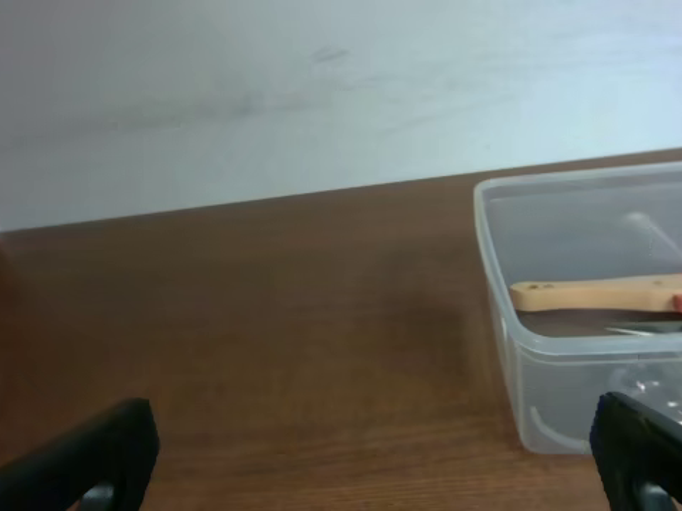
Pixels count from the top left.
The side offset from the fingertips to the container @ (661, 304) works out to 0.20 metres right.
The container @ (661, 304) lies ahead of the gripper tips, along the gripper axis, by 0.21 metres.
